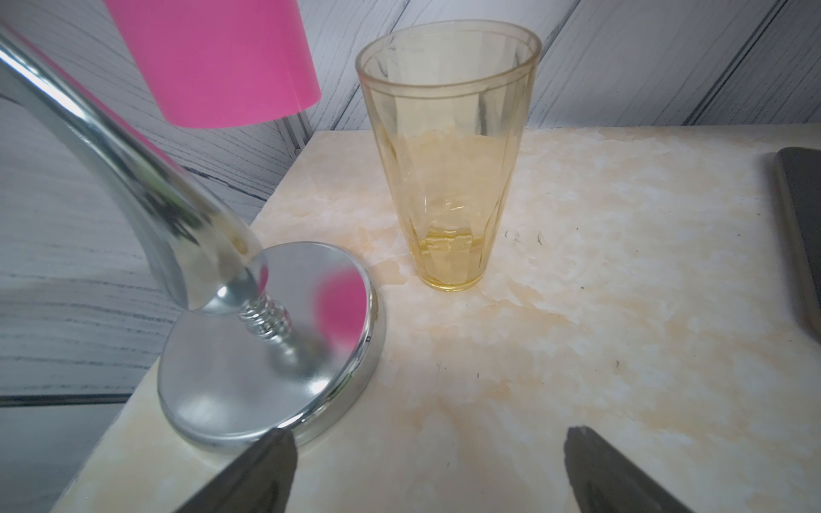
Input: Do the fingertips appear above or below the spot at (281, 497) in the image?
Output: Above
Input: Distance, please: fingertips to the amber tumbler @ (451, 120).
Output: About 11 cm
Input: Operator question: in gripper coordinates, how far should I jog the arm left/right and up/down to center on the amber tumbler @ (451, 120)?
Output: Right: 1 cm, up: 8 cm
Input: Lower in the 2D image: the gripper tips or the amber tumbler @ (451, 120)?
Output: The gripper tips
